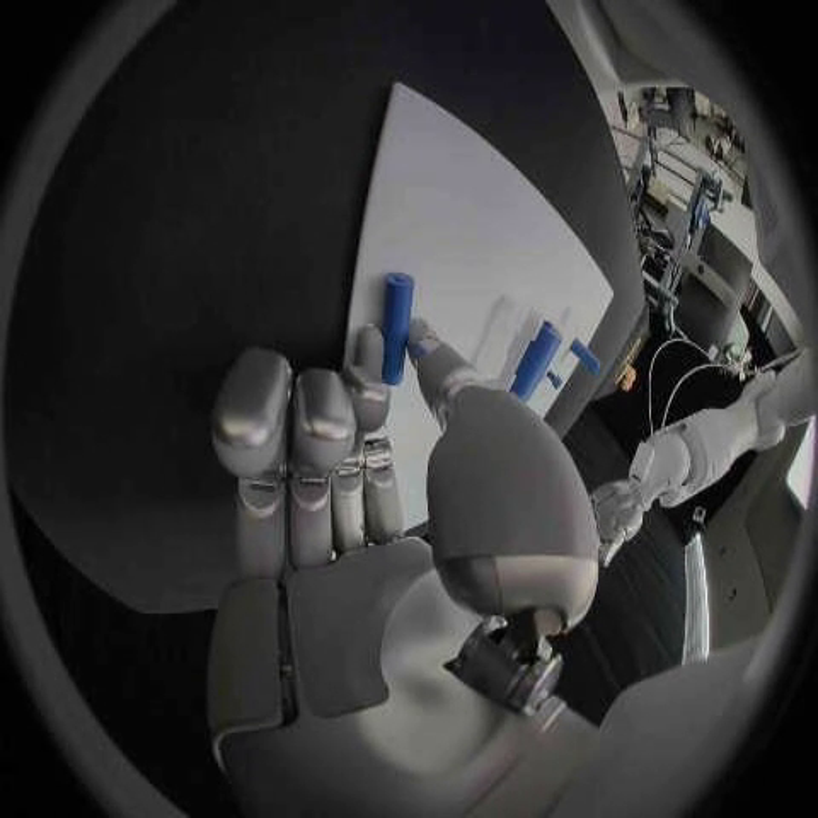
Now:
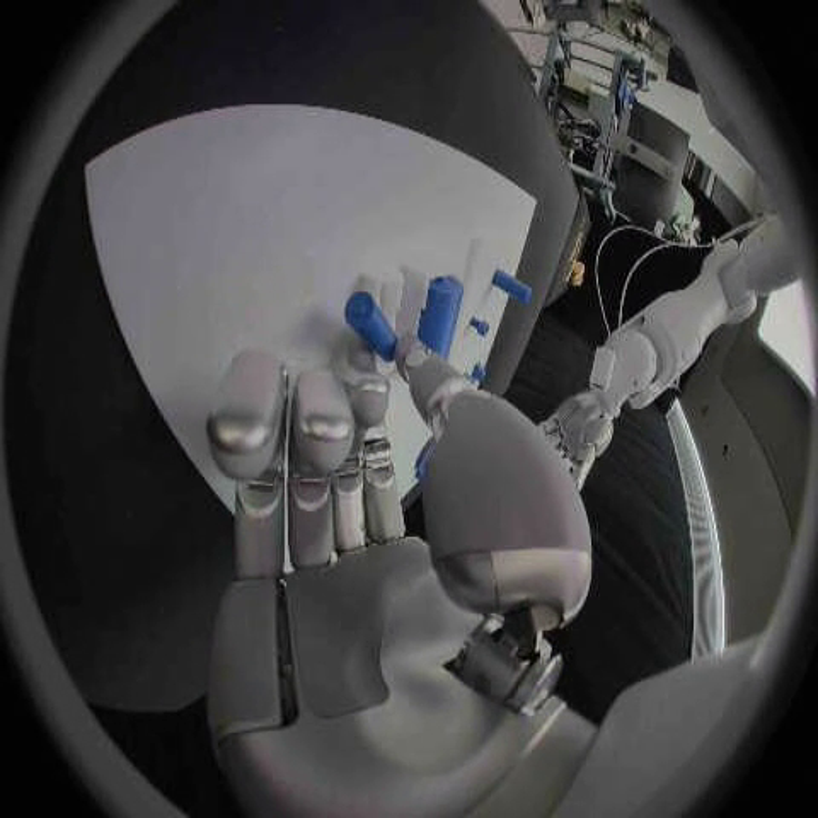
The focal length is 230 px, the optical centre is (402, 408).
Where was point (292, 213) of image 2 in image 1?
[487, 222]
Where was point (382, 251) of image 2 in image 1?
[520, 281]
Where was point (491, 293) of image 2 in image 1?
[567, 356]
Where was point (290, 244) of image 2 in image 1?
[480, 241]
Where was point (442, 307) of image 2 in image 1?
[548, 340]
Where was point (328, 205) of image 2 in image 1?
[505, 230]
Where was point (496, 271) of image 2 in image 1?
[575, 339]
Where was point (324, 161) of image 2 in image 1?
[512, 201]
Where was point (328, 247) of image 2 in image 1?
[496, 258]
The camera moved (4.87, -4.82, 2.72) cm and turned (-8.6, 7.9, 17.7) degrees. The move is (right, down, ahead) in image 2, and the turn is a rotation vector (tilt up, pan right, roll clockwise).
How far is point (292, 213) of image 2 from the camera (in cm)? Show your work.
Match in image 1: (487, 222)
Lens distortion: too large to triangulate
Depth ≈ 7.4 cm
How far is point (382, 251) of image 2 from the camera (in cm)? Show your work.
Match in image 1: (520, 281)
Lens distortion: too large to triangulate
Depth ≈ 11.6 cm
